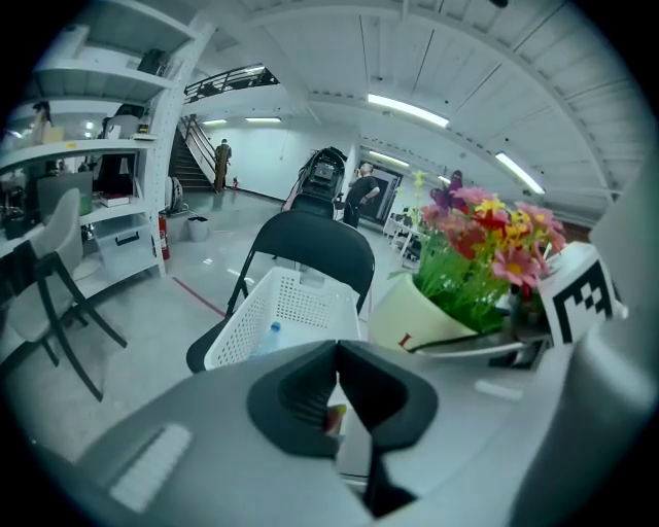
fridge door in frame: false
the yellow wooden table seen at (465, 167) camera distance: no yellow wooden table visible
pixel of the flower pot: (409, 313)
